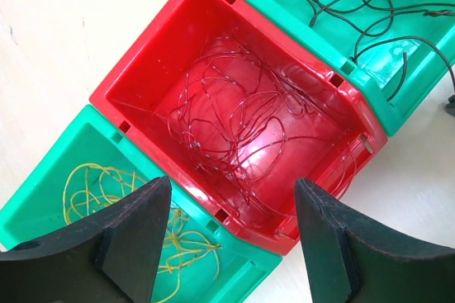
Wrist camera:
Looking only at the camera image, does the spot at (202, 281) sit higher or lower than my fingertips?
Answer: lower
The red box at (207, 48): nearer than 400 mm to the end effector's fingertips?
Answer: yep
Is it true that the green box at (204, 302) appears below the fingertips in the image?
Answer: yep
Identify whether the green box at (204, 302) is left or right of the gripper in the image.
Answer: left
